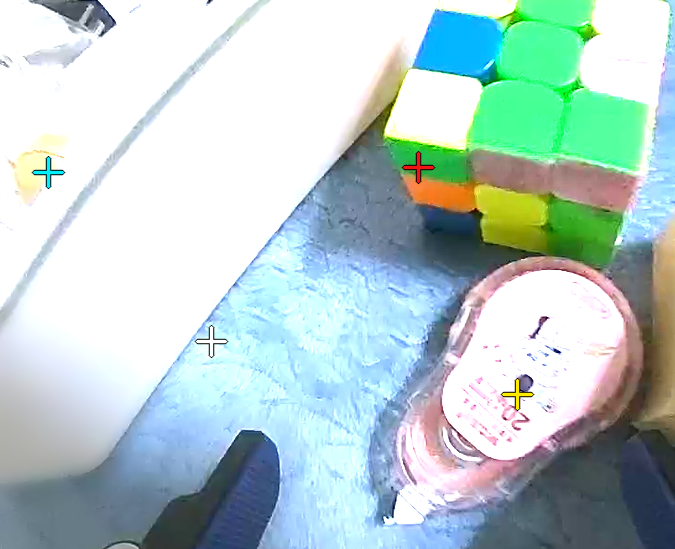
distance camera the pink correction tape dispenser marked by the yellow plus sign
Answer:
Approx. 13 centimeters.
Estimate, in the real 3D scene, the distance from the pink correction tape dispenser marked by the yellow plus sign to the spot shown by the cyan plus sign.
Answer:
Approx. 14 centimeters.
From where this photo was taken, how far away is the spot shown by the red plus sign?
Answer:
Approx. 13 centimeters.
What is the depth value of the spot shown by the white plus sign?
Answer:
Approx. 17 centimeters.
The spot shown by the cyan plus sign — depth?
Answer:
Approx. 15 centimeters.
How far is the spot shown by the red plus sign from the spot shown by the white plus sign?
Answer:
Approx. 8 centimeters.
